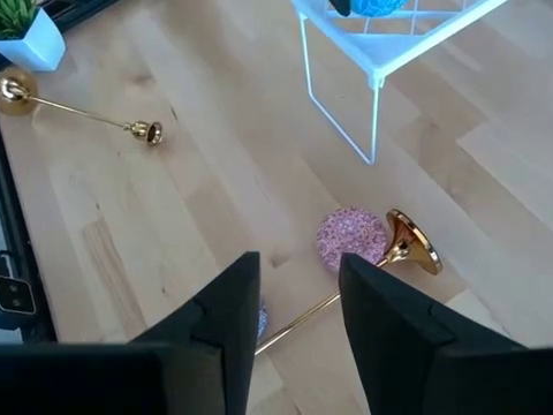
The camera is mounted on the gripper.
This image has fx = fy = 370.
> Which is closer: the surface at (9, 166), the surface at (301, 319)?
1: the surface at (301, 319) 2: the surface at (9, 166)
1
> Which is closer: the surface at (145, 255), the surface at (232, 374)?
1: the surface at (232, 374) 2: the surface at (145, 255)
1
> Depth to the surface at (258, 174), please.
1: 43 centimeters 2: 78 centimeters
1
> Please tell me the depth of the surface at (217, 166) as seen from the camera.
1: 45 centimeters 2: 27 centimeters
1
